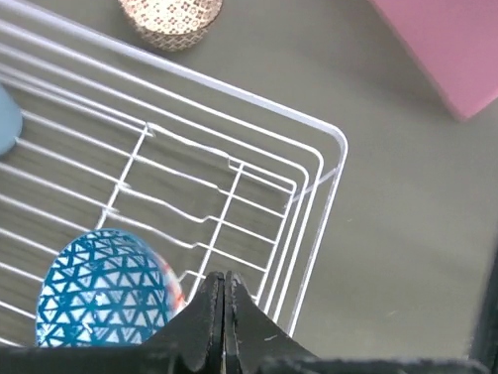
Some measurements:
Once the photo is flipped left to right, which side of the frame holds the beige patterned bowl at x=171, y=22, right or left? right
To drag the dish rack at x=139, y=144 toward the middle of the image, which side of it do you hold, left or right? right
